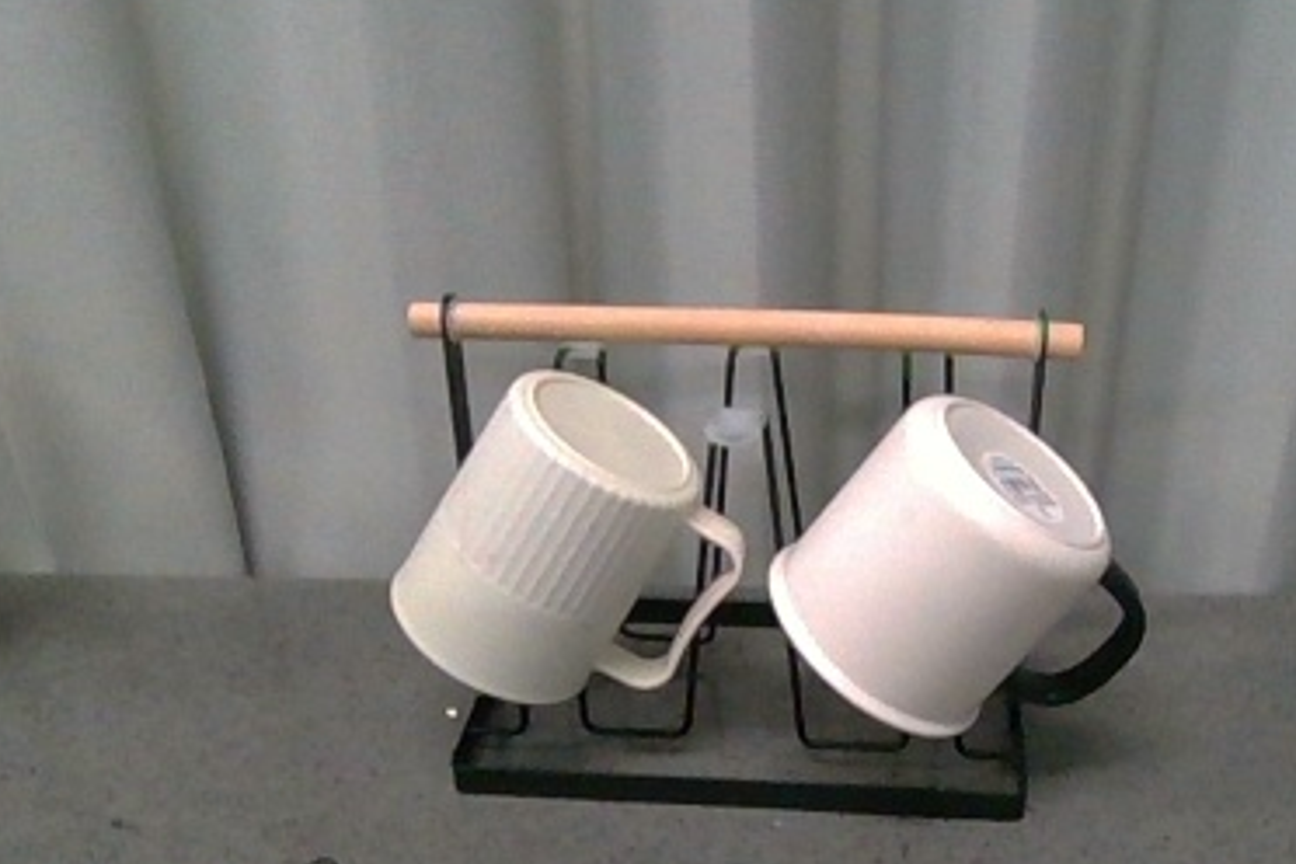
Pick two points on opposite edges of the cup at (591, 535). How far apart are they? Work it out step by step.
Physical size ≈ 11.4 cm
Edge pixels: (494, 693), (660, 423)
Size in the image = √((660 − 494)² + (693 − 423)²) = 317 px
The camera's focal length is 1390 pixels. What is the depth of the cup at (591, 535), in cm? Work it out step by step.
Distance from the camera = focal length × physical size / size in the image = 1390 × 11.4 / 317 = 50.0 cm
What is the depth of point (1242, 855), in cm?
52.0
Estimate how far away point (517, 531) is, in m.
0.468
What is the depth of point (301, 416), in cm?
66.8
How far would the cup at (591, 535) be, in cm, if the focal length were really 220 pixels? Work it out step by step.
Distance from the camera = focal length × physical size / size in the image = 220 × 11.4 / 317 = 7.9 cm
